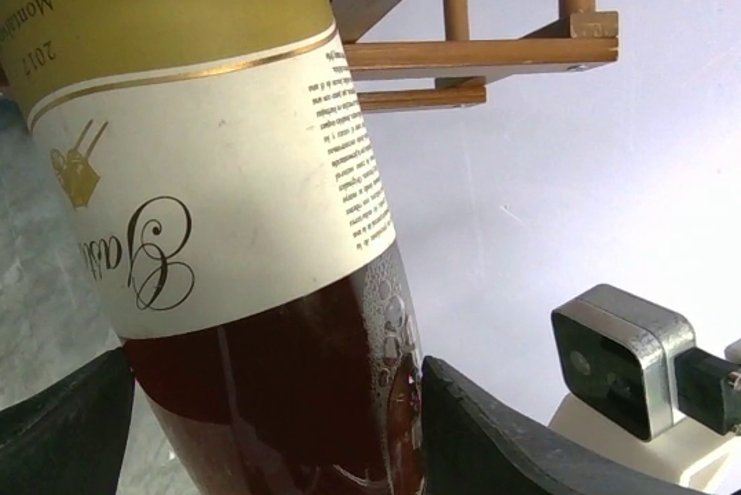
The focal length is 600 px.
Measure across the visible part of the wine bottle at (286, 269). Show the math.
Physical size ~ 6.5 cm
Endpoints: (117, 334), (393, 229)
Apparent size = sqrt((393 - 117)**2 + (334 - 229)**2) = 295 px
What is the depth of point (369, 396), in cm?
13.0
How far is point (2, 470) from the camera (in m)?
0.081
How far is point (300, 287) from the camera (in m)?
0.120
